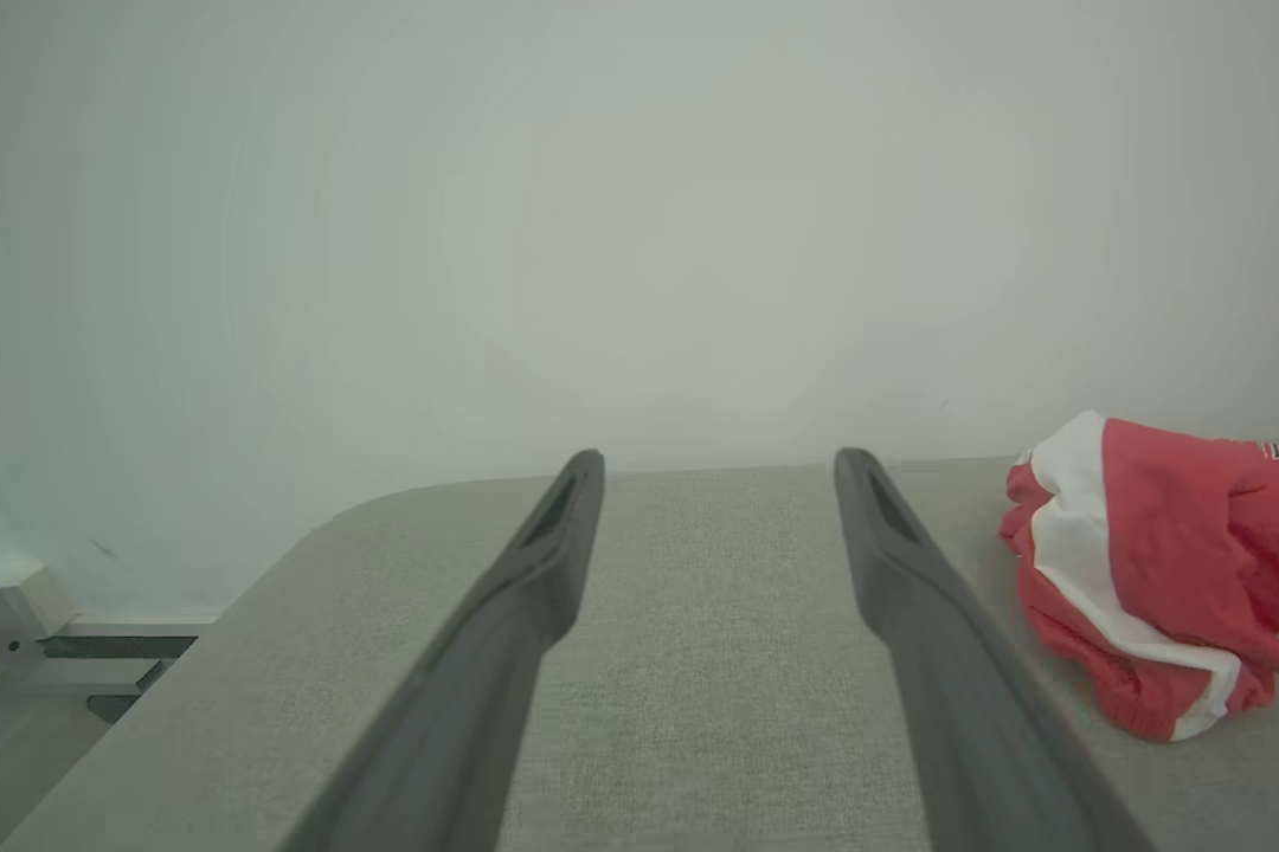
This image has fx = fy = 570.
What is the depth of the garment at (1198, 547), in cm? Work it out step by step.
Real size ≈ 12.6 cm
Edge pixels: (1129, 423), (1275, 684)
Size in pixels = sqrt((1275 - 1129)^2 + (684 - 423)^2) = 299 px
Depth = focal length * real size / size in pixels = 570 * 12.6 / 299 = 24.0 cm
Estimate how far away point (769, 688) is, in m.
0.269
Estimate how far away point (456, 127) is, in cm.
51.3
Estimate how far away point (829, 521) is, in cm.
39.0
